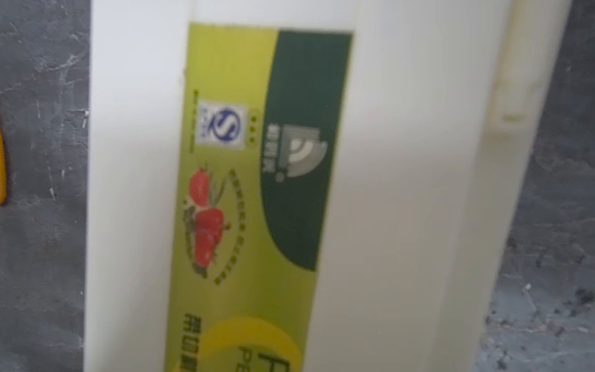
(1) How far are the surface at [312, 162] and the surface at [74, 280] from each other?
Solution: around 17.3 centimetres
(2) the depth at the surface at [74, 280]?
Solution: around 17.6 centimetres
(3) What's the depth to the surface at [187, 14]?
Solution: around 6.8 centimetres
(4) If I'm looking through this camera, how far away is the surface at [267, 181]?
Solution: around 6.7 centimetres
